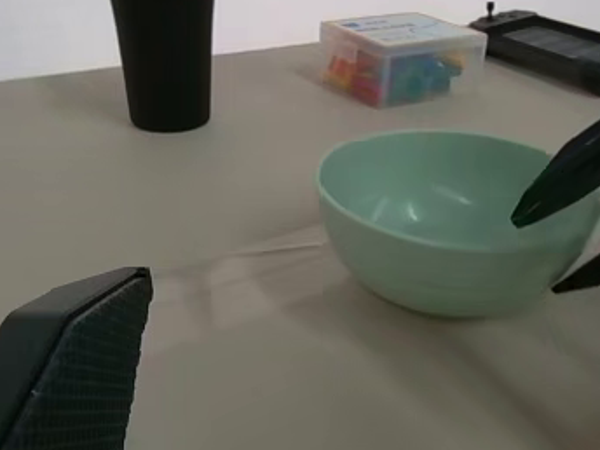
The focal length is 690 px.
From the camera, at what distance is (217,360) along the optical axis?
0.934 ft

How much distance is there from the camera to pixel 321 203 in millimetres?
312

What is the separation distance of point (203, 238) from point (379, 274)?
0.115m

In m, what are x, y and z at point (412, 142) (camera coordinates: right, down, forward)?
(0.062, -0.046, 0.377)

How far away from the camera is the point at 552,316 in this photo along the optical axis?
0.307 metres

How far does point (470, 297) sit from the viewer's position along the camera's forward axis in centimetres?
29.1

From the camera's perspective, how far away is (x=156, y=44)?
48.1 cm

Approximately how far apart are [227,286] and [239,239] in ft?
0.148

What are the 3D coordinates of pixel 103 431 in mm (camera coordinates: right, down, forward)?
(-23, 24, 81)

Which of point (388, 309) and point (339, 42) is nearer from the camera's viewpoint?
point (388, 309)

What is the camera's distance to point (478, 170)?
0.376 meters

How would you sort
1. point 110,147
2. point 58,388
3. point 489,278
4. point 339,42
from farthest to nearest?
point 339,42 → point 110,147 → point 489,278 → point 58,388

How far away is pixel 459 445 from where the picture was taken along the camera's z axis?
0.242 m

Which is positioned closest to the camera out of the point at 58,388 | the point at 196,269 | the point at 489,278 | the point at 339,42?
the point at 58,388

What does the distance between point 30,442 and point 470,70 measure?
612 mm

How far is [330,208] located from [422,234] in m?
0.088

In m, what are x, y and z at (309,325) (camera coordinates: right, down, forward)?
(0.004, 0.045, 0.305)

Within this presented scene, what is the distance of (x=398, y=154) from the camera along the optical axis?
376 millimetres

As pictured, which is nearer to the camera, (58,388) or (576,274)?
(58,388)

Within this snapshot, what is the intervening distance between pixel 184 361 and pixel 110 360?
8.01 inches

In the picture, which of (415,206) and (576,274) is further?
(415,206)

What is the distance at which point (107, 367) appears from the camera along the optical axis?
0.275 ft

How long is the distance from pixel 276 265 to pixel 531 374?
13.5 cm
